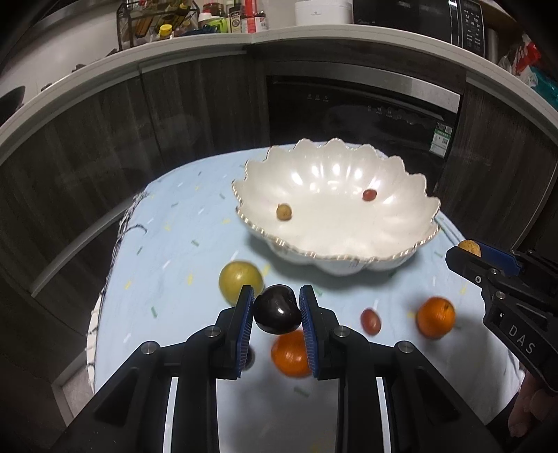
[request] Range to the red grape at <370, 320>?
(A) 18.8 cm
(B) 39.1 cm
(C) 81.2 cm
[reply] A
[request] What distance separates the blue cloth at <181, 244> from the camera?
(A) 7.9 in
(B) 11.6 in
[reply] B
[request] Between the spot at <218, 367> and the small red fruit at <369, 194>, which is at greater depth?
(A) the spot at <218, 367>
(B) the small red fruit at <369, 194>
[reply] B
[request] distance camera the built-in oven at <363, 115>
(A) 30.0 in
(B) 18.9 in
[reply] B
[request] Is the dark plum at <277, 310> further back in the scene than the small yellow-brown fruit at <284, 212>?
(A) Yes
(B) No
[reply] B
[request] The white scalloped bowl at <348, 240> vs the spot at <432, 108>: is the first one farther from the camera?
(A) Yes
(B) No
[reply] B
